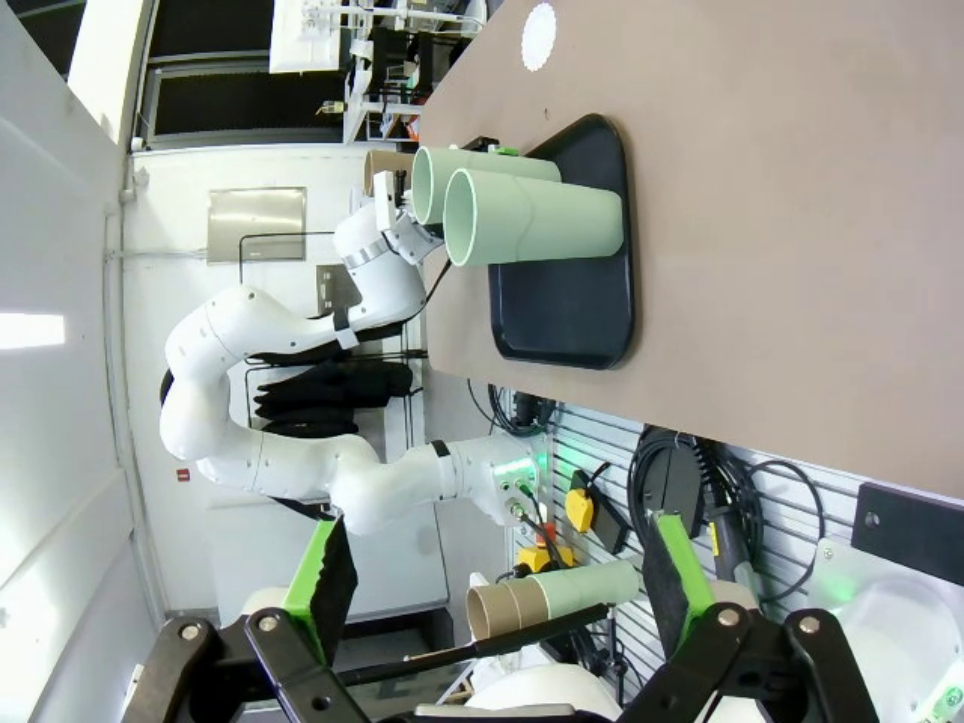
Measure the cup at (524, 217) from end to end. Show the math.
Physical size ≈ 17.1 cm
Endpoints: (443, 217), (622, 217)
Size in the image = 622 - 443 = 179 px
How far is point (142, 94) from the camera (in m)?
3.436
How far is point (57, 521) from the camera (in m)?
2.274
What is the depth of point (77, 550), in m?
2.382
